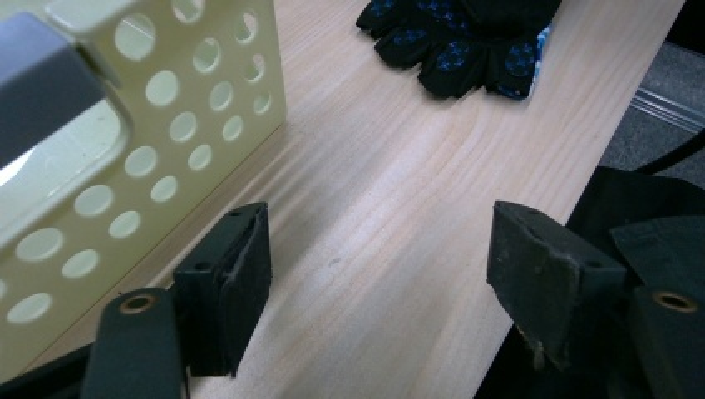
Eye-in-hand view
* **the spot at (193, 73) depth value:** 9.4 cm
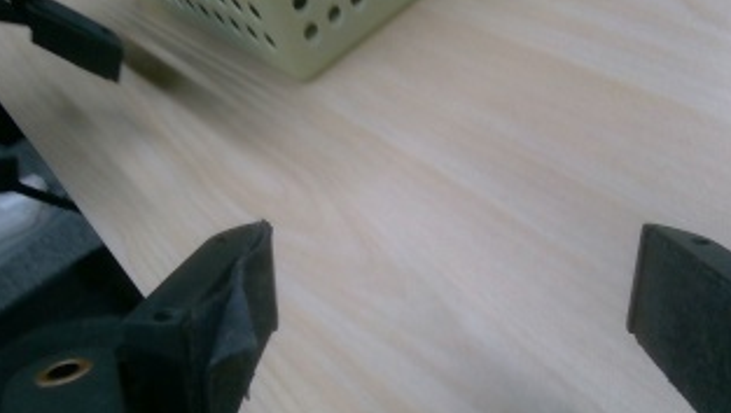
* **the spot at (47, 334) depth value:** 31.7 cm
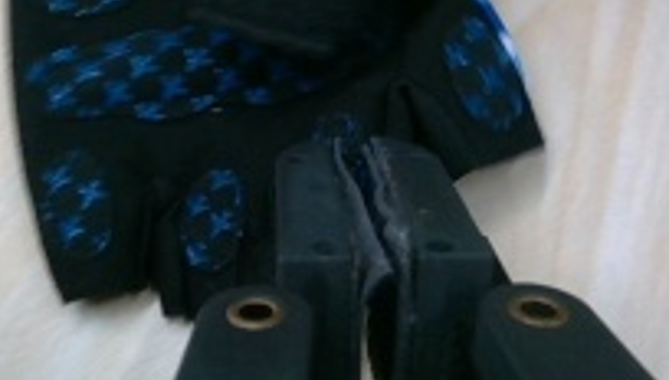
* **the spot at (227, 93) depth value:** 11.5 cm
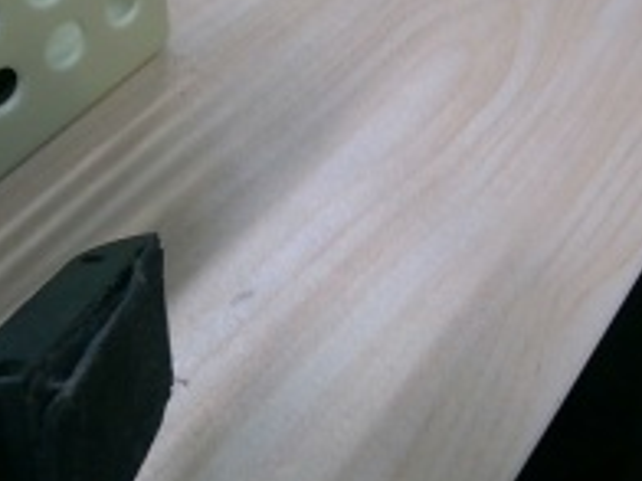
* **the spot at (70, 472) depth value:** 6.9 cm
